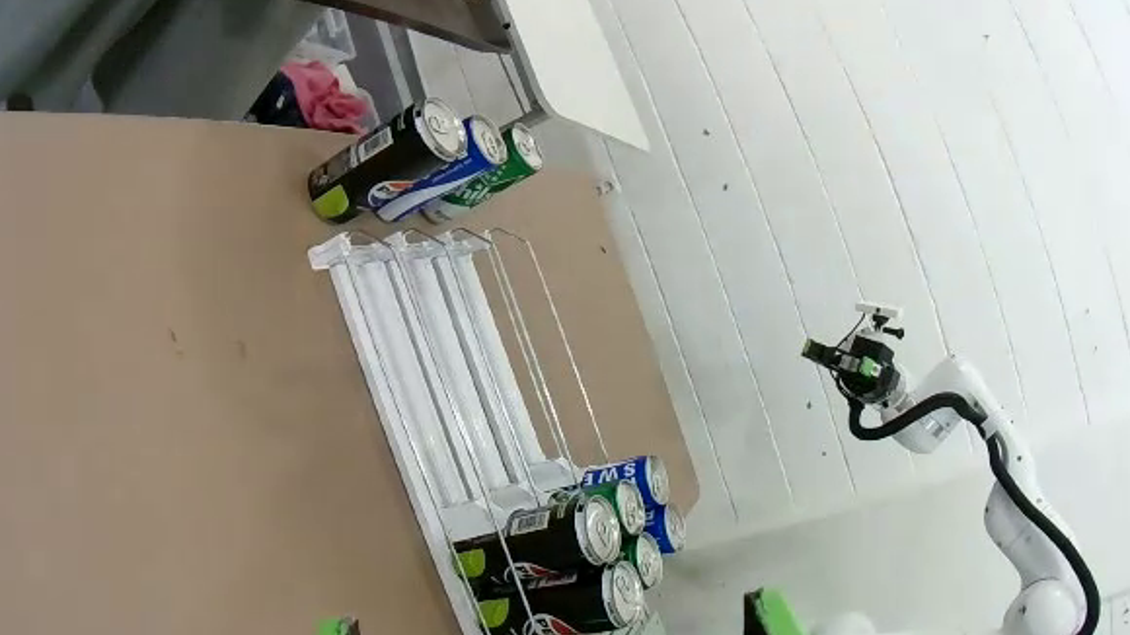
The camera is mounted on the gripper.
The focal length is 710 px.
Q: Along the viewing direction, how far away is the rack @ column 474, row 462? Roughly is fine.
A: 61 centimeters
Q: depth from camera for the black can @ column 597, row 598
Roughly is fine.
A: 53 centimeters
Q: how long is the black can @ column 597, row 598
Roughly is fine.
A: 13 centimeters
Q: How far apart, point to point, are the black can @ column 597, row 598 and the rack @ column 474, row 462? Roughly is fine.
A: 16 centimeters
